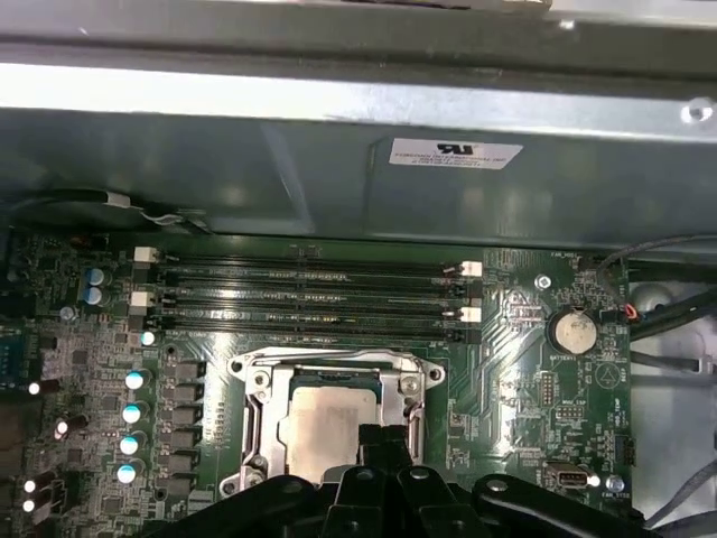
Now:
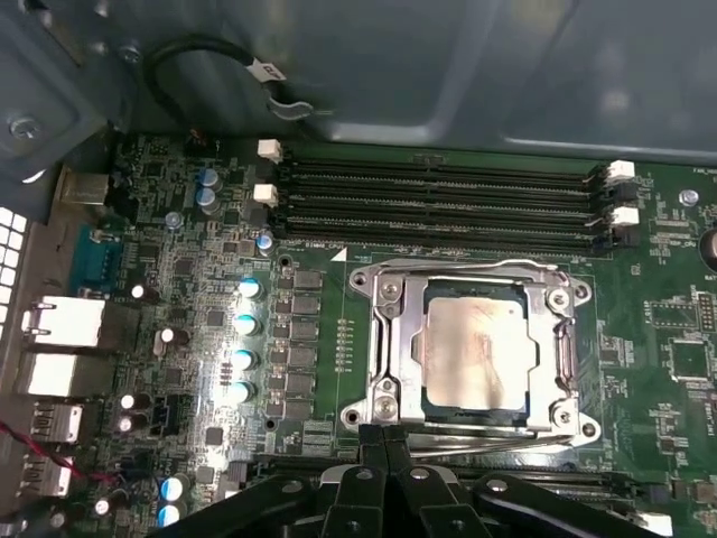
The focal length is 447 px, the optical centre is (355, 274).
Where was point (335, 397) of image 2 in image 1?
[215, 470]
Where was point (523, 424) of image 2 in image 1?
hidden
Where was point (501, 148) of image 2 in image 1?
[371, 238]
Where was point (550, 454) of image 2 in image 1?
hidden
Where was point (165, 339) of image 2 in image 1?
[61, 429]
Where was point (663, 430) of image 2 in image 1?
hidden
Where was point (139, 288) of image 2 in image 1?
[35, 386]
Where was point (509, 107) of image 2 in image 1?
[359, 220]
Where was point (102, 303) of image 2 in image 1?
out of view
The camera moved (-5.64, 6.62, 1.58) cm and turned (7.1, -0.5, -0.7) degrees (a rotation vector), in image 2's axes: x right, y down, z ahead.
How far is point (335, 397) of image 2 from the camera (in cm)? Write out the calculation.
Match in image 1: (215, 470)
Lens distortion: small
Corrected for the turn = (215, 470) rotated by (-7.1, 0.5, 0.7) degrees = (207, 538)
Disparity in y = 538 - 397 = 141 px
Pixels from centre = 538 - 274 = 264 px
Depth = (focal length * move down - pixels from centre * move ahead) / disparity = (447 * 6.62 - 264 * 1.58) / 141 = (2959.14 - 417.12) / 141 = 2542.02 / 141 = 18.0 cm
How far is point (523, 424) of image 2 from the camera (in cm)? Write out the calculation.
Match in image 1: hidden, so can't triangulate
Depth ≈ 17.0 cm
